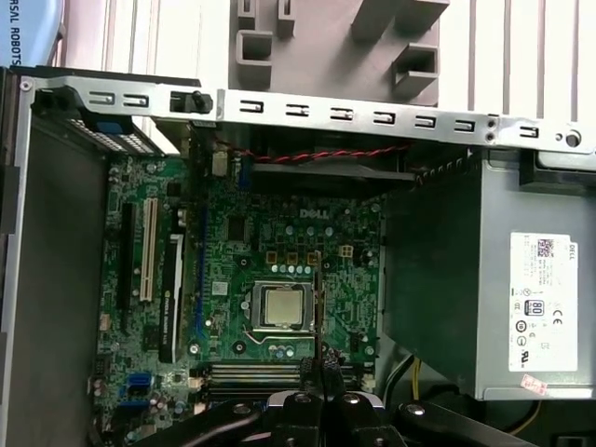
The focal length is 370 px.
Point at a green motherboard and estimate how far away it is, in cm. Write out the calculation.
Position in the image: (209, 291)
Edges: (102, 296), (376, 311)
Size in pixels = sqrt((376 - 102)**2 + (311 - 296)**2) = 274 px
Real size ~ 24.2 cm
Depth = focal length * real size / size in pixels = 370 * 24.2 / 274 = 32.7 cm
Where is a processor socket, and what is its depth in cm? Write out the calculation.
Position in the image: (282, 306)
Edges: (280, 281), (280, 331)
Size in pixels = 331 - 281 = 50 px
Real size ~ 4.3 cm
Depth = focal length * real size / size in pixels = 370 * 4.3 / 50 = 31.8 cm
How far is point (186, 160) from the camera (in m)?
0.258
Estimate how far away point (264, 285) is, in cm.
32.6
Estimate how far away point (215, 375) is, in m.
0.319
